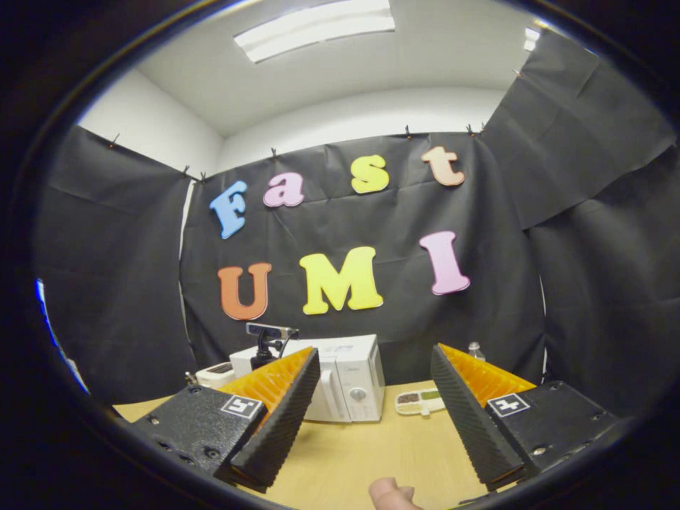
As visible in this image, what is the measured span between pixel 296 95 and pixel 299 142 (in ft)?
2.574

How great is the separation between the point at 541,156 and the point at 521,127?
21.8 cm

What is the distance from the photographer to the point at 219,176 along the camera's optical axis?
125.7 cm

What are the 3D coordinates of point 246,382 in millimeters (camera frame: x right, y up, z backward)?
(-52, -75, -95)

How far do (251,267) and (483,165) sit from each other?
1.341 m

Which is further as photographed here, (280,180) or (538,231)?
(280,180)

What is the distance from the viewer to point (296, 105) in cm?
160.9

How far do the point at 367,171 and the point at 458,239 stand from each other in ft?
2.026

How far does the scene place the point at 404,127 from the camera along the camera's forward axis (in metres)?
1.230

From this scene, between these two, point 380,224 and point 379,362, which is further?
point 380,224

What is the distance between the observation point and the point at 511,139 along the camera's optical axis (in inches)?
28.46

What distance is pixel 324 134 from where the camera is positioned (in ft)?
4.415

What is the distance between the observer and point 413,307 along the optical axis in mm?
880

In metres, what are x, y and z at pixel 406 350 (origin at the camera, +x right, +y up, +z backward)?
(0.268, -0.449, -0.832)

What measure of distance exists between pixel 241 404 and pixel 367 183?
1162mm

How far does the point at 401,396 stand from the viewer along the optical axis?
0.599m

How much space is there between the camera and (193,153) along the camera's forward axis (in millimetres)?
1334

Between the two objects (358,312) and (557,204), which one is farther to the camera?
(358,312)

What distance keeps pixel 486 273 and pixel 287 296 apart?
91.7cm

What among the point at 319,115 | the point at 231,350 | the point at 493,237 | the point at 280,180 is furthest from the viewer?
the point at 319,115

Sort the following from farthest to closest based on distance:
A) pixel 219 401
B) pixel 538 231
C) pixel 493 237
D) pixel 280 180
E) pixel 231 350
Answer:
pixel 280 180
pixel 231 350
pixel 493 237
pixel 538 231
pixel 219 401

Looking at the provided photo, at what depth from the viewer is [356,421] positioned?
45.0 centimetres

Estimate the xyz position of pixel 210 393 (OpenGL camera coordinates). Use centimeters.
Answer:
(-6.2, -6.9, -7.1)
